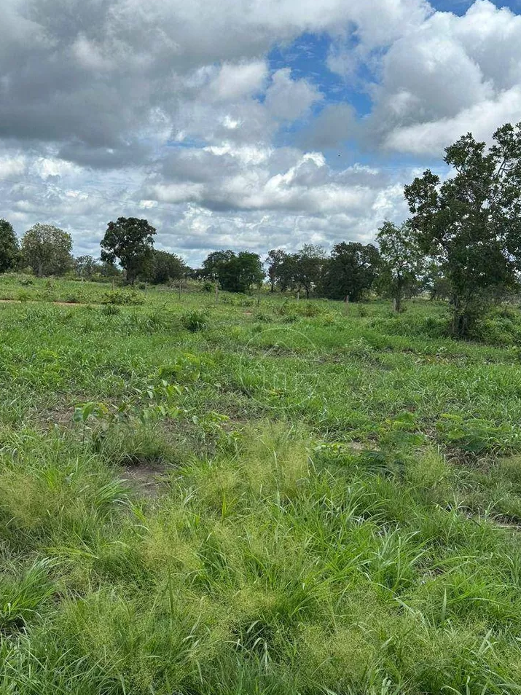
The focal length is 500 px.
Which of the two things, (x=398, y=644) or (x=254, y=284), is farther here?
(x=254, y=284)

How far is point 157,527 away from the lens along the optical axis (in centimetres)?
256

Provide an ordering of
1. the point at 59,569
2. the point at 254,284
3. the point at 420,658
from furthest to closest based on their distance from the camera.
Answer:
the point at 254,284
the point at 59,569
the point at 420,658

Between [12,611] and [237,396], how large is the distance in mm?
3998

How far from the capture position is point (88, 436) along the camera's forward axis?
13.4ft

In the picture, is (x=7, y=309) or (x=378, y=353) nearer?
(x=378, y=353)

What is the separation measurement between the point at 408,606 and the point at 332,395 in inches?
159

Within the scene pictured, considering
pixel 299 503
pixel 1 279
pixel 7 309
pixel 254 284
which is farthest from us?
pixel 254 284

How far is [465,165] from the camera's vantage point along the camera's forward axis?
1389 centimetres

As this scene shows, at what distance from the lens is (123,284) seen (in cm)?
4772

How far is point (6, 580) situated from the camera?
2.26m

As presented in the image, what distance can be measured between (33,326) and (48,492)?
25.6ft

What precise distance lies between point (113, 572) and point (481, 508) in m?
2.44

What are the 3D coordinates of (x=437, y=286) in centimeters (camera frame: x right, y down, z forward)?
(1153, -396, 3259)

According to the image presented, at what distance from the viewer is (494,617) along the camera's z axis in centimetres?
221

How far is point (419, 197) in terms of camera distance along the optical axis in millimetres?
14769

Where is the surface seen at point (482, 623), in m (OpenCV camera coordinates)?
(0.92, 1.14, 2.06)

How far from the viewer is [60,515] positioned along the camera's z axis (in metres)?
2.74

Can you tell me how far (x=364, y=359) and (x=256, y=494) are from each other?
253 inches

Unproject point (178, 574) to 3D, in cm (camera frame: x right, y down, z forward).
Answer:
(-37, 102, 225)

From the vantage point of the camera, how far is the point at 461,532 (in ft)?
9.63

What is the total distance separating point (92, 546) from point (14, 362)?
4637 mm

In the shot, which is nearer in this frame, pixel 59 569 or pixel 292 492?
pixel 59 569
